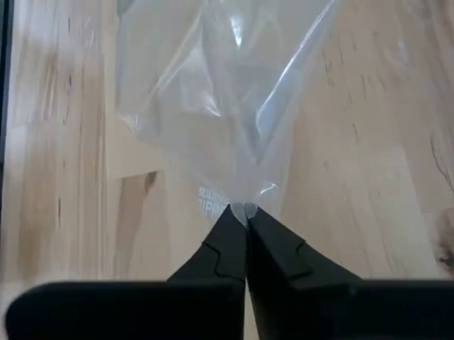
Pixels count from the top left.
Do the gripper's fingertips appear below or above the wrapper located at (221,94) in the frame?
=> below
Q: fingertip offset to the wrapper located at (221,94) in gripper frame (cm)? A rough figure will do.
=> left by 0, up by 3 and forward by 9
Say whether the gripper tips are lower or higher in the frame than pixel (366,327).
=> higher
